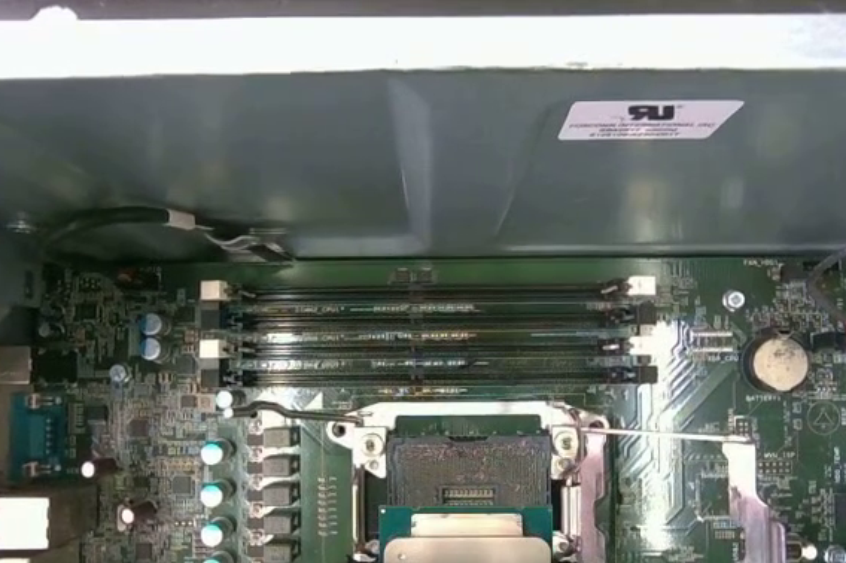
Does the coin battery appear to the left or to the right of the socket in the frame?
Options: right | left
right
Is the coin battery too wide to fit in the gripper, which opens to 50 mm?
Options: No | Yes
No
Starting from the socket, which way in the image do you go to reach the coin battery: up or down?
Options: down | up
up
